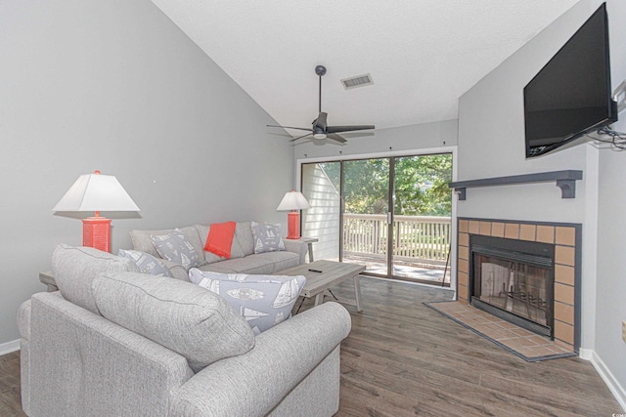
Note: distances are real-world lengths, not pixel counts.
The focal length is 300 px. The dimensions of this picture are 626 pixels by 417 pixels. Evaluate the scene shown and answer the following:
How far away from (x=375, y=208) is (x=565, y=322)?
2879 millimetres

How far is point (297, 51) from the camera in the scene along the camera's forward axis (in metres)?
3.53

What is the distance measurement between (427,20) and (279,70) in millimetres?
1879

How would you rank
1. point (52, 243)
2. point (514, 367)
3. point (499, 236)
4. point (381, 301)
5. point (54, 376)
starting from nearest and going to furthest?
point (54, 376)
point (514, 367)
point (52, 243)
point (499, 236)
point (381, 301)

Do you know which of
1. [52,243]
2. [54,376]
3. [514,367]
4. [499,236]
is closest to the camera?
[54,376]

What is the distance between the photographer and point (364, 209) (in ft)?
16.8

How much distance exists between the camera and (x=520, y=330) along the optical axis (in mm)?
2801

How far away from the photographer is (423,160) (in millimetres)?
4562

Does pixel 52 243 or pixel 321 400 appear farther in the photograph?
pixel 52 243

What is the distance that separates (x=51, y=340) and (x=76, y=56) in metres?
2.54

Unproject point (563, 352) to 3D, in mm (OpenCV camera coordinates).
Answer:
(1993, 1142, 2406)

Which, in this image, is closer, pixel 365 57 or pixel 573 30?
pixel 573 30

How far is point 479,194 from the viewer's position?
3.48 m

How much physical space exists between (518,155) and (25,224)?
173 inches

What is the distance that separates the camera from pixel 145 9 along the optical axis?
3230mm

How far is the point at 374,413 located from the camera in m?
1.68

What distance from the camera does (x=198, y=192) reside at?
390cm

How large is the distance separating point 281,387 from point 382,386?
1.20 metres

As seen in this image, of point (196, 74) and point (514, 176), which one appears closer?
point (514, 176)

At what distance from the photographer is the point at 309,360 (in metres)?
1.19

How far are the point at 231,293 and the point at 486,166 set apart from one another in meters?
3.26

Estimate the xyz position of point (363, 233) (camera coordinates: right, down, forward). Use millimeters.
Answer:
(856, 432, 5148)

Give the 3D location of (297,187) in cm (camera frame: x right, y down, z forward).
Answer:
(-28, -40, 568)
